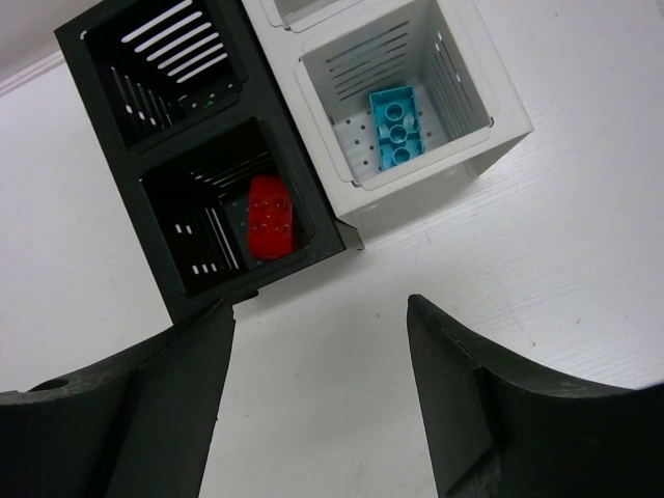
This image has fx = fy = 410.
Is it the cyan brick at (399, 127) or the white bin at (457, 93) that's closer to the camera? Closer: the white bin
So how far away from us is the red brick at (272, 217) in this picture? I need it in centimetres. Roughly 28.9cm from the viewpoint.
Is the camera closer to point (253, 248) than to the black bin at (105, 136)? no
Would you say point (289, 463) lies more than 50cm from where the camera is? no
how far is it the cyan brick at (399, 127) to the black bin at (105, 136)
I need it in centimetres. Roughly 18.9cm.
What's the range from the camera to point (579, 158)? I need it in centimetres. Estimated at 31.6cm.
